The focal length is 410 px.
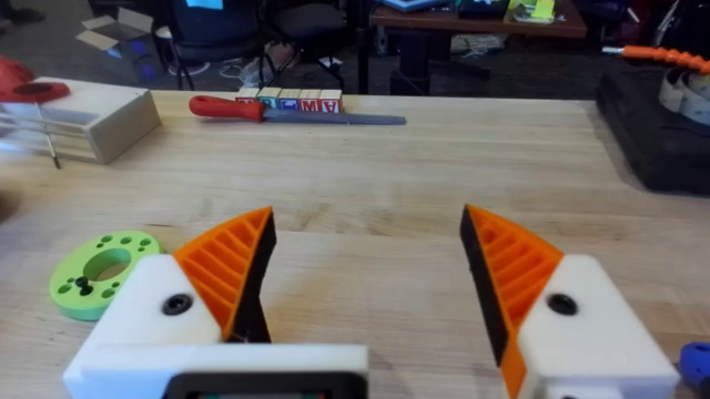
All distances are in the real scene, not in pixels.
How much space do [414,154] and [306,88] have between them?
231.2 centimetres

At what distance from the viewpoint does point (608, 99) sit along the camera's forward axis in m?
0.560

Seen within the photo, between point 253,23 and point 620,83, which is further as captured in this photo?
point 253,23

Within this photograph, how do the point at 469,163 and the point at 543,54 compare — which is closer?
the point at 469,163

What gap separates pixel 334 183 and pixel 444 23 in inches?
40.24

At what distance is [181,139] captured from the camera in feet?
1.801

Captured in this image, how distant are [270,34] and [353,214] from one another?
7.006 feet

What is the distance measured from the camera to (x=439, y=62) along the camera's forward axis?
9.302 ft

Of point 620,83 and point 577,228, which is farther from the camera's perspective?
point 620,83

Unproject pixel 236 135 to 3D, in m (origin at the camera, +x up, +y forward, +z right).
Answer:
(0.079, 0.555, -0.168)

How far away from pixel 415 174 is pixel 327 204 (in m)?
0.113

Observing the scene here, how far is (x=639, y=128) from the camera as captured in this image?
0.462m

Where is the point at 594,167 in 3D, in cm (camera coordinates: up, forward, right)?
(3.1, 48.6, 28.1)

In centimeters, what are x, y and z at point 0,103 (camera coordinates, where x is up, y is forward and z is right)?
(11.3, 50.8, -45.0)

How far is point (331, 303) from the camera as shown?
34.1cm

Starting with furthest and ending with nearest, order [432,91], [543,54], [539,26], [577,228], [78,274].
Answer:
[543,54], [432,91], [539,26], [577,228], [78,274]

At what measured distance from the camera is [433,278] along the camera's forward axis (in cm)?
36.0

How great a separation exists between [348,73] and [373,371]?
8.987 feet

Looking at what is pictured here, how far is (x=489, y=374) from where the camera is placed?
0.292 m

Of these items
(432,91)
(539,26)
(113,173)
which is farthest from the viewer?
(432,91)

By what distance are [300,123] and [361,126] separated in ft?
0.287

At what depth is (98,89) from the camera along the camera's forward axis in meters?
0.555

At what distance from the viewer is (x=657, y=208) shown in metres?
0.428
